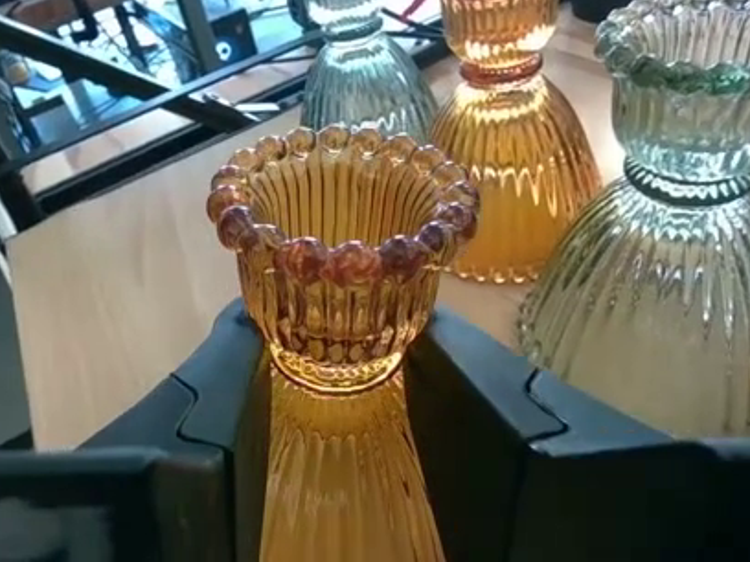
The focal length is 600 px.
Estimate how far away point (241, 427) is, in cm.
6.4
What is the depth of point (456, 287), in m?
0.194
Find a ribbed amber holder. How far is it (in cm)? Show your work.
Pixel: (506, 129)
Edges: (437, 119), (569, 103)
Size in pixels = √((569 - 437)² + (119 - 103)²) = 133 px
Actual size ≈ 4.1 cm
Depth = focal length × actual size / size in pixels = 600 × 4.1 / 133 = 18.5 cm
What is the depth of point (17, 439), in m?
1.477
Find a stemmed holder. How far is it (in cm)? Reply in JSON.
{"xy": [368, 92], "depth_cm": 23.6}
